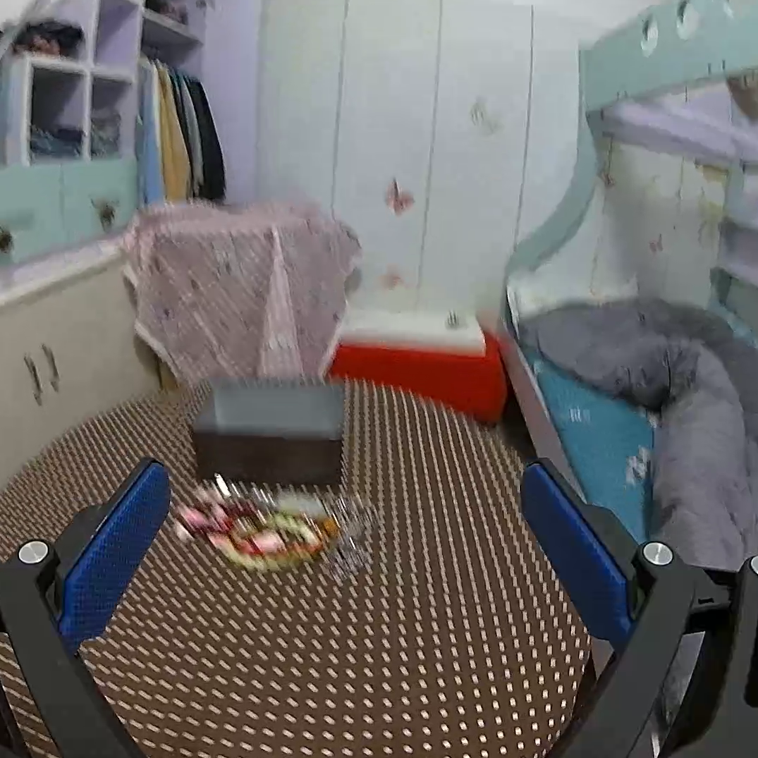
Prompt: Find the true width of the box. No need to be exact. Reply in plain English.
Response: Width-wise, the box comes in at 137mm.

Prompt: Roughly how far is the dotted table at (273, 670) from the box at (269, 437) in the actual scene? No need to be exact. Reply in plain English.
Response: Between the dotted table and the box, the distance is 200mm.

